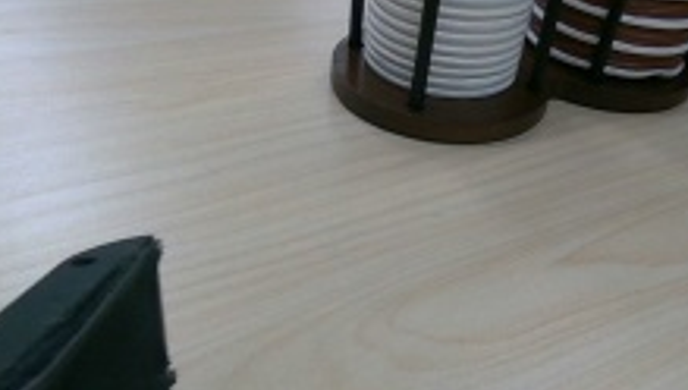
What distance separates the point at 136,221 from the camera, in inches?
9.7 in
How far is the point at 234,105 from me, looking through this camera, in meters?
0.320 m
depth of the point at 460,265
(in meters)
0.236 m
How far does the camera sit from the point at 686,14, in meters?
0.318 m
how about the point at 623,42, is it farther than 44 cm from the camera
no
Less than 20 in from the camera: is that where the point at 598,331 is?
yes
